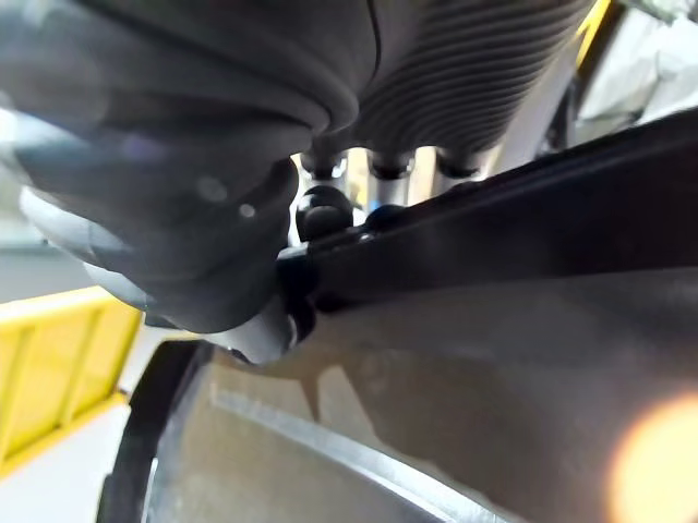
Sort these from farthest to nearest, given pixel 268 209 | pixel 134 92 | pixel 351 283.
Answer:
pixel 351 283
pixel 268 209
pixel 134 92

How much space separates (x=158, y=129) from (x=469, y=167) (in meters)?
0.092

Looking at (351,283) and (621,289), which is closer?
(621,289)

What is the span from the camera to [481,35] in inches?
2.15

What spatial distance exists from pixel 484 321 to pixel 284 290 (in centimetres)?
5.5

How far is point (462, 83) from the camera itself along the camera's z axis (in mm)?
64

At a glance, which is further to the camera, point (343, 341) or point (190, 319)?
point (343, 341)

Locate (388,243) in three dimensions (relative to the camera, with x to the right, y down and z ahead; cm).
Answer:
(1.1, -0.8, 7.9)

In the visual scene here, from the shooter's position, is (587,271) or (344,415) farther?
(344,415)

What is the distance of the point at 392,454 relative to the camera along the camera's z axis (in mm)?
109

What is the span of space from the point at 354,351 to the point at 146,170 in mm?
77

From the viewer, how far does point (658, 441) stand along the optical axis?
0.245 ft

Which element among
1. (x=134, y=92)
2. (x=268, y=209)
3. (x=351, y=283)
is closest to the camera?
(x=134, y=92)

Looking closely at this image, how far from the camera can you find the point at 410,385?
0.304 feet

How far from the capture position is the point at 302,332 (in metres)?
0.107

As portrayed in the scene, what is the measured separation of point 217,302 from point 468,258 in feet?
0.181

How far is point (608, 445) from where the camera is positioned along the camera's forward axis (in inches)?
2.68

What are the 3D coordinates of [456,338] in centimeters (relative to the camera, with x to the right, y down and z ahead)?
(2.8, 1.5, 8.2)

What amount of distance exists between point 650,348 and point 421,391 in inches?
1.96

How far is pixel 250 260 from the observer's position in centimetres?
6.8

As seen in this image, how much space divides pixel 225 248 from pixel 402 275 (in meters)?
0.043

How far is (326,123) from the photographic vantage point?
0.187ft

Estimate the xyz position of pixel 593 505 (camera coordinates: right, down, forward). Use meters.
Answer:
(0.063, 0.057, 0.082)
